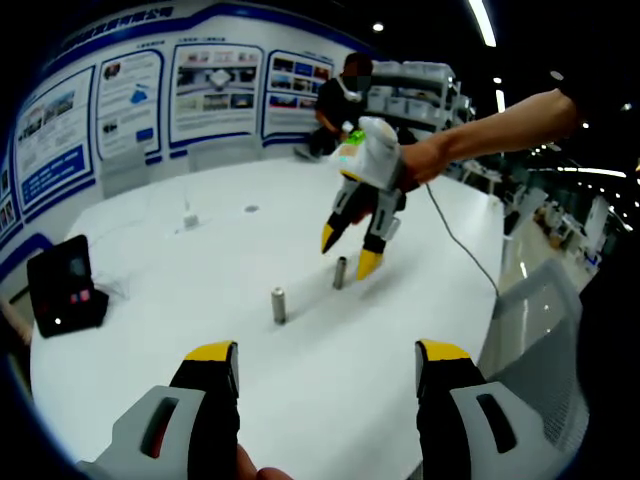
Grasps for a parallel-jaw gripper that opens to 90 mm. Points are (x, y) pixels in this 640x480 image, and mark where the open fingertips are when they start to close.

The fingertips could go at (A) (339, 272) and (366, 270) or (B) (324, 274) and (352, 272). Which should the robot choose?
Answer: B

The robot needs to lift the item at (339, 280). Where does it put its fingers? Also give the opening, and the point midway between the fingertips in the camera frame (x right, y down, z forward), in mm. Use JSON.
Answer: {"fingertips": [[328, 272], [350, 277]], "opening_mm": 35, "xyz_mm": [25, 46, 322]}

